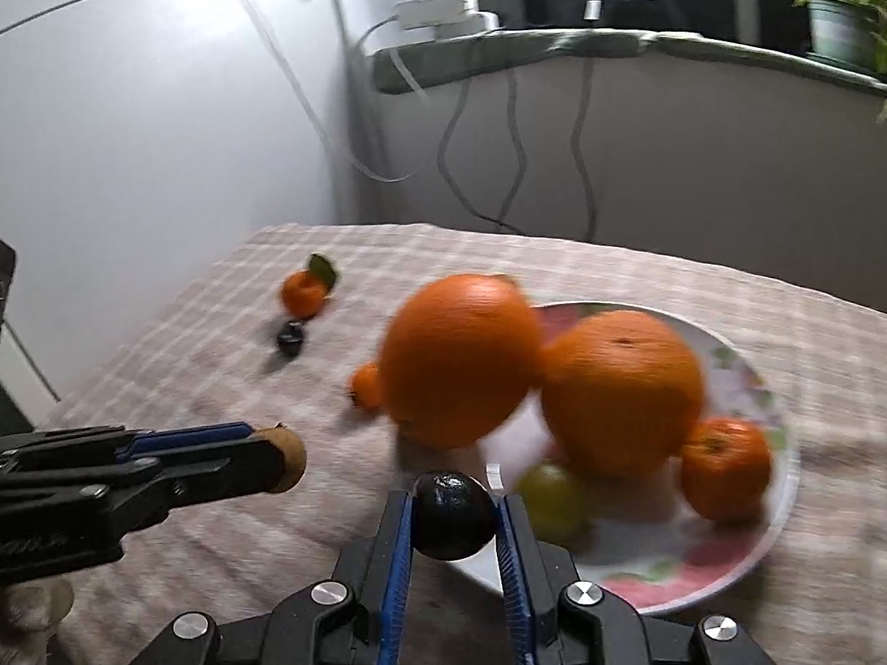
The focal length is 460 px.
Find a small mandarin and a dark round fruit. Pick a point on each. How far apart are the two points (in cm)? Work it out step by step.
Small mandarin: at (725, 469), depth ≈ 13.4 cm
Dark round fruit: at (453, 517), depth ≈ 11.2 cm
Gap across the image ≈ 9.4 cm
Depth gap = 13.4 − 11.2 = 2.2 cm
Total distance = √(gap across the image² + depth gap²) = √(9.4² + 2.2²) = 9.7 cm
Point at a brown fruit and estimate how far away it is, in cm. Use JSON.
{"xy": [293, 458], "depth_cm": 15.3}
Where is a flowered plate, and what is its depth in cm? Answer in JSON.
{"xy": [735, 561], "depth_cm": 12.6}
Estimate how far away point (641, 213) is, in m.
0.576
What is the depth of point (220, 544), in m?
0.199
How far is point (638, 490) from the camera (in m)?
0.184
